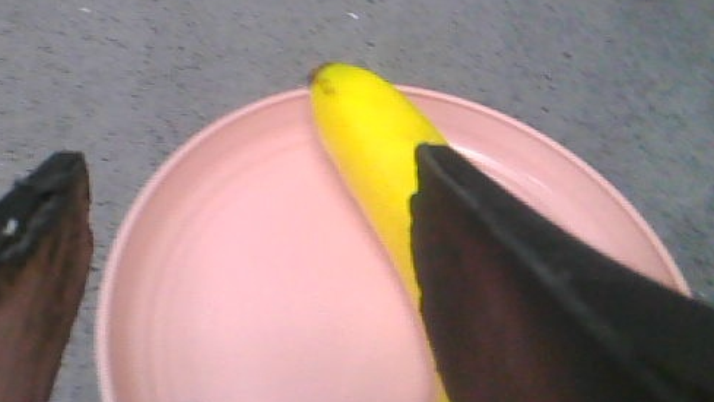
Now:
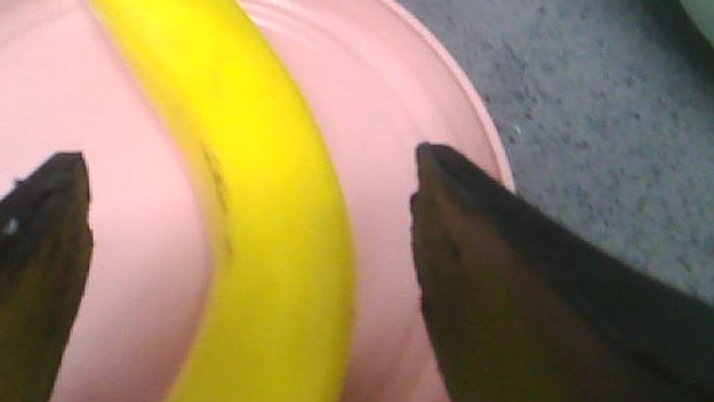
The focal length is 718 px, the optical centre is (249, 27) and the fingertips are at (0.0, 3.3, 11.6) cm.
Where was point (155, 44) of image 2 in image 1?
[391, 171]
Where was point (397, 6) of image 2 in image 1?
[582, 164]
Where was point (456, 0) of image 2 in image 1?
[634, 171]
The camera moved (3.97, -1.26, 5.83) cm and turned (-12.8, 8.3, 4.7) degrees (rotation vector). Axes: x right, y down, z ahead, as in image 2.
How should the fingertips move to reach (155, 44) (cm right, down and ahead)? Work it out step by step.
Match in image 1: (391, 171)
Lens distortion: small
With the camera's turn undone = (391, 171) rotated by (12.8, -8.3, -4.7) degrees = (288, 0)
Disparity in x = 288 - 155 = 133 px
Pixels from centre = 288 - 249 = 39 px
Depth = (focal length * move right - pixels from centre * move ahead) / disparity = (718 * 3.97 - 39 * 5.83) / 133 = (2850.46 - 227.37) / 133 = 2623.09 / 133 = 19.7 cm
Right of the camera = (x - centre x) * depth / focal length = (155 - 249) * 19.7 / 718 = -2.6 cm
Down from the camera = (y - centre y) * depth / focal length = (44 - 27) * 19.7 / 718 = 0.5 cm
Offset = (right, down, depth) - fingertips = (-2.6, 0.5, 19.7) - (0.0, 3.3, 11.6) = (-2.6, -2.8, 8.1) cm
Between the fingers? no
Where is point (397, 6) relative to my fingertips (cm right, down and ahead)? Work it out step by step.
Match in image 1: (582, 164)
Lens distortion: small
With the camera's turn undone = (582, 164) rotated by (12.8, -8.3, -4.7) degrees = (462, -23)
Disparity in x = 462 - 397 = 65 px
Pixels from centre = 462 - 249 = 213 px
Depth = (focal length * move right - pixels from centre * move ahead) / disparity = (718 * 3.97 - 213 * 5.83) / 65 = (2850.46 - 1241.79) / 65 = 1608.67 / 65 = 24.7 cm
Right of the camera = (x - centre x) * depth / focal length = (397 - 249) * 24.7 / 718 = 5.1 cm
Down from the camera = (y - centre y) * depth / focal length = (6 - 27) * 24.7 / 718 = -0.7 cm
Offset = (right, down, depth) - fingertips = (5.1, -0.7, 24.7) - (0.0, 3.3, 11.6) = (5.1, -4.0, 13.1) cm
Between the fingers? no
